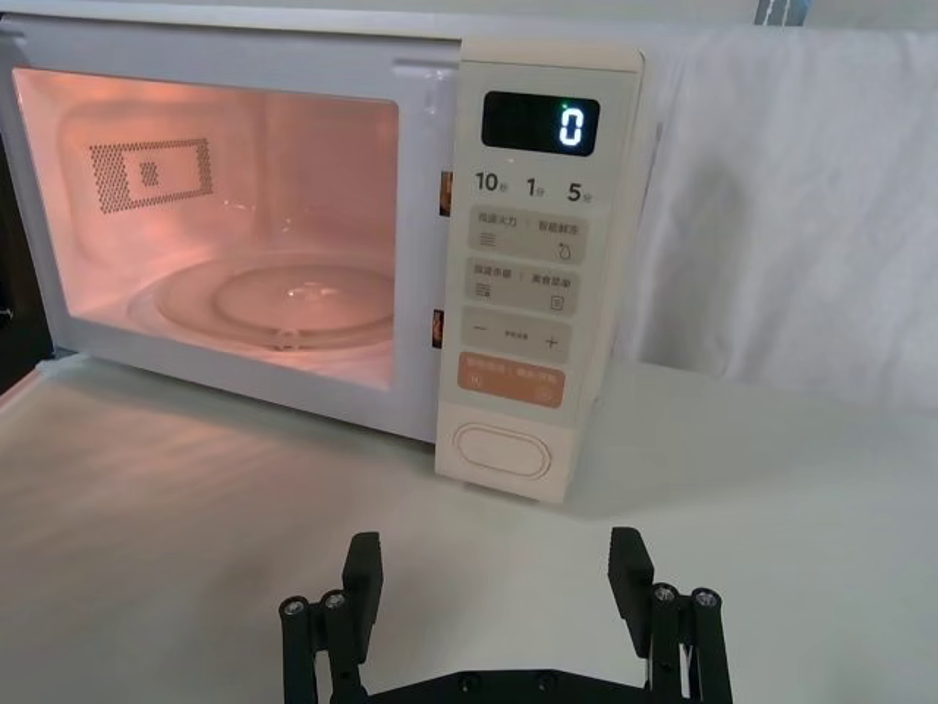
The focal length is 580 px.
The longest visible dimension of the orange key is 0.058 meters.
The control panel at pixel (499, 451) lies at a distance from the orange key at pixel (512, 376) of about 0.050 meters.
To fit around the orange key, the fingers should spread 0.022 meters.
